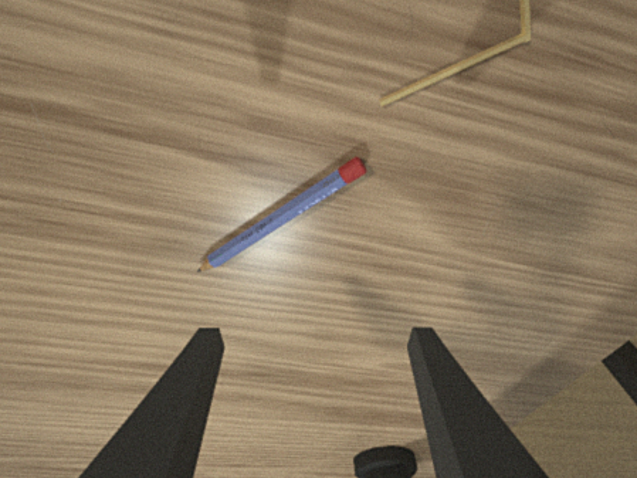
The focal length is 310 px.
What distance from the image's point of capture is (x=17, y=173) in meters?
0.181

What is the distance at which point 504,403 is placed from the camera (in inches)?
14.32

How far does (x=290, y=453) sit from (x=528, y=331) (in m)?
0.352

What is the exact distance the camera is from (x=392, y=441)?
42.4 cm

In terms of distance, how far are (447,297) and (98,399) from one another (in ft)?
1.202

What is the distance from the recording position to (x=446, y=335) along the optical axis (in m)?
0.281

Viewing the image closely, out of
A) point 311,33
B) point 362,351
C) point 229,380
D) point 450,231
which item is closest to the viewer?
point 311,33

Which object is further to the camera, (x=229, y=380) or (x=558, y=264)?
(x=229, y=380)

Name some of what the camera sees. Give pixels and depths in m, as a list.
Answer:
- hex key (480, 56): 0.143 m
- pencil (287, 212): 0.186 m

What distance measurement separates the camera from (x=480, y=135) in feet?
0.556

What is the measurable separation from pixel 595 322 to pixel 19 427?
61.6 centimetres

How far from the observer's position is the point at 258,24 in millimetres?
138

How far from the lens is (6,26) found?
13.9 cm

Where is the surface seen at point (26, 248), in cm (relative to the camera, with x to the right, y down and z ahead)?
(-19.4, 0.6, 21.4)

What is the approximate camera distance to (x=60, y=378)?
0.310m

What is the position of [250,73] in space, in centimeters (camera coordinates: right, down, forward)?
(-3.3, -8.0, 15.0)

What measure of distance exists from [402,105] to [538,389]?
0.364 meters
